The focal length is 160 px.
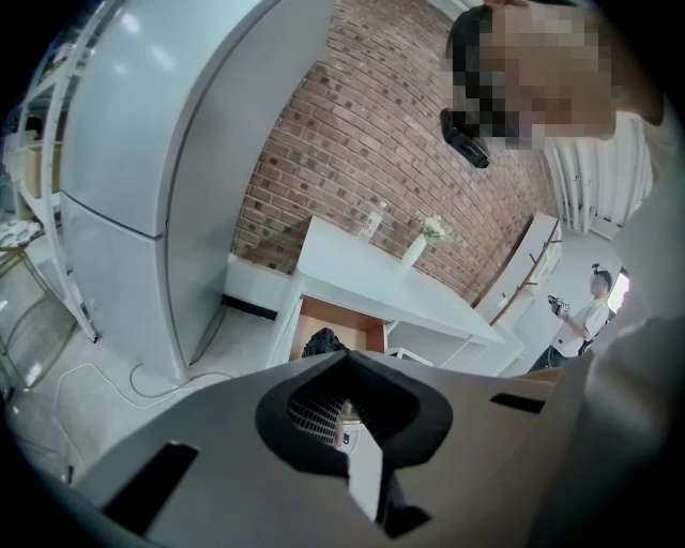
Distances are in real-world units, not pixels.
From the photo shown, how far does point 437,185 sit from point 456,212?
24.4 cm

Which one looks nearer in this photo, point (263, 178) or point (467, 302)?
point (263, 178)

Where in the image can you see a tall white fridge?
(139, 161)

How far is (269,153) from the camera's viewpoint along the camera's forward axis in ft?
1.97

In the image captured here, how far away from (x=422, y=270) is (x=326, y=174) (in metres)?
0.86

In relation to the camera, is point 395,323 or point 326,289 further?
point 395,323

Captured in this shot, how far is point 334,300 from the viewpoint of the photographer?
39.4 centimetres

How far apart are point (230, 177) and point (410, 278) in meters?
0.79

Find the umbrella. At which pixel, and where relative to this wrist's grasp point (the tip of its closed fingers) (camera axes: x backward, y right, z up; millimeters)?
(321, 343), offset (-161, -47, -71)

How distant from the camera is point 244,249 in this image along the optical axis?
31.44 inches

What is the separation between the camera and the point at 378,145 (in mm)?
655

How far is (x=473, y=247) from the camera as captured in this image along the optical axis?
1.06 meters

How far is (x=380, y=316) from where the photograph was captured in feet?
1.45

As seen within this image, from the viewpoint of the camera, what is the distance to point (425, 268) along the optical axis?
1.06m

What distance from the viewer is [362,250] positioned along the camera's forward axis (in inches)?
26.06

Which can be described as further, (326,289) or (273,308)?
(273,308)

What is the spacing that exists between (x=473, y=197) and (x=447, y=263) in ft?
1.66

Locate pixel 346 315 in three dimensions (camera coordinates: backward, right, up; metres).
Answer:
(-0.457, 0.008, -0.123)

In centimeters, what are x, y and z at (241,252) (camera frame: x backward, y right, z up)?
(-80.0, -56.1, 11.4)
